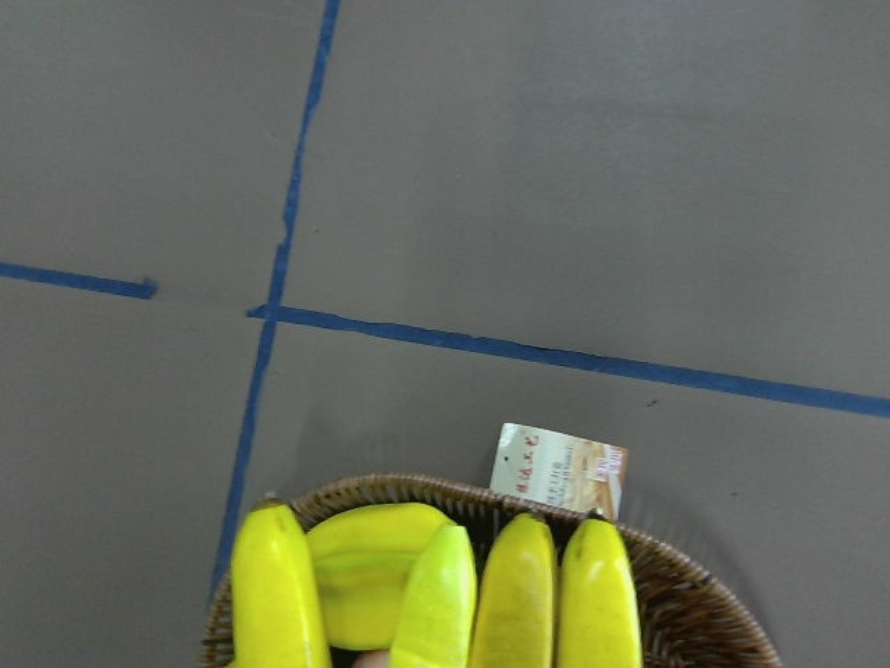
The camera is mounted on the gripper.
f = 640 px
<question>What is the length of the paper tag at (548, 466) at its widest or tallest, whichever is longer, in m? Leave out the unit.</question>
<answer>0.071</answer>
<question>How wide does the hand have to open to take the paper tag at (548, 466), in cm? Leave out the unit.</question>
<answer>3.9</answer>
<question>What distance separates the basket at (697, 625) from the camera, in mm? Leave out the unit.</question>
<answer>309</answer>
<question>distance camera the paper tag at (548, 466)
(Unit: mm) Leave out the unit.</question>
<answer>349</answer>
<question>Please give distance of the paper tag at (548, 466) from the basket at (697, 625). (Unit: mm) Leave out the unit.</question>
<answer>103</answer>
